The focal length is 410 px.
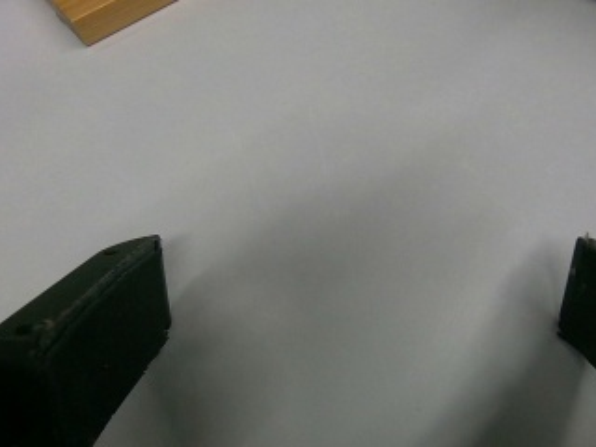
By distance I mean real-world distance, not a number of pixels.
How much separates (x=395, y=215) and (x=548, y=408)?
0.197ft

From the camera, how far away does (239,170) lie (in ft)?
0.401

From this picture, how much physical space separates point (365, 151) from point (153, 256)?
7.0 centimetres

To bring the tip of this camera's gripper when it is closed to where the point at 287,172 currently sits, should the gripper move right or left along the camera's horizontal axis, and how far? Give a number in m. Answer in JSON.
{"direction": "left", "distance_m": 0.021}

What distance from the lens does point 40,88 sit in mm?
140

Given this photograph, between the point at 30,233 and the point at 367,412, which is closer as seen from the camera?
the point at 367,412

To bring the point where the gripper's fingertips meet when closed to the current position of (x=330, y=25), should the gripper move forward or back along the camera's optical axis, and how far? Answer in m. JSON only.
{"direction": "forward", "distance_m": 0.033}

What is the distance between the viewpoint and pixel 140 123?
0.131m

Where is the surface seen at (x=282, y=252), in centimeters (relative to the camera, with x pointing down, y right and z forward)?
(0.8, -0.4, 11.0)

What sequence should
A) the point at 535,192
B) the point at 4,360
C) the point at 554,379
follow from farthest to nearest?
the point at 535,192, the point at 554,379, the point at 4,360

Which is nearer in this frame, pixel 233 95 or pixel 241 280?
pixel 241 280

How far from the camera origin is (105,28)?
0.475 ft

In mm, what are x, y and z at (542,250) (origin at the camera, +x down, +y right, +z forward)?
(7, 67, 106)

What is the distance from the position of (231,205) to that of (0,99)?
88 mm

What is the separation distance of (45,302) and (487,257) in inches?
3.89

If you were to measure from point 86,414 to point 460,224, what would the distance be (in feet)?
0.313

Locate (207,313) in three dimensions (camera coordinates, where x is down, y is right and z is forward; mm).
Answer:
(23, -23, 105)

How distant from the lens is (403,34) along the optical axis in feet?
0.467

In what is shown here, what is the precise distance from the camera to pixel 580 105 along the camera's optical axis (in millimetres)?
125

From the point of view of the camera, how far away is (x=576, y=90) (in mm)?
128

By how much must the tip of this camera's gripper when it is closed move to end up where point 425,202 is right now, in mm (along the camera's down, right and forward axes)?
(-14, 19, 2)

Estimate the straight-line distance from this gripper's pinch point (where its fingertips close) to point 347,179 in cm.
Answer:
2.2

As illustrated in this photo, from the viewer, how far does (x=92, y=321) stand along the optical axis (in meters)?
0.065

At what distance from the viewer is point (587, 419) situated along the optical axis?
82 millimetres

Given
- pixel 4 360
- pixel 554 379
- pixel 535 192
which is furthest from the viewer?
pixel 535 192

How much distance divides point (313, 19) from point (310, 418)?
132 mm
